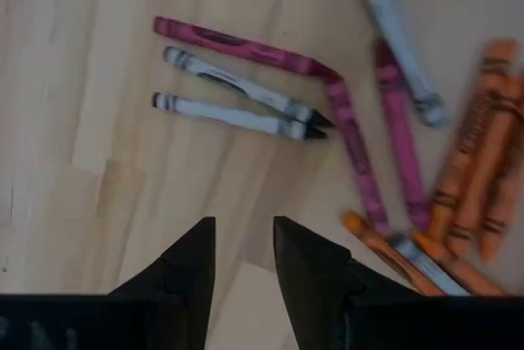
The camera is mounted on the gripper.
Carrying the pink crayon at column 387, row 71 to the grey crayon at column 178, row 57 means a horizontal move to the left in the frame.
From the camera's view, relative to the orange crayon at column 499, row 54, the pink crayon at column 387, row 71 is on the left.
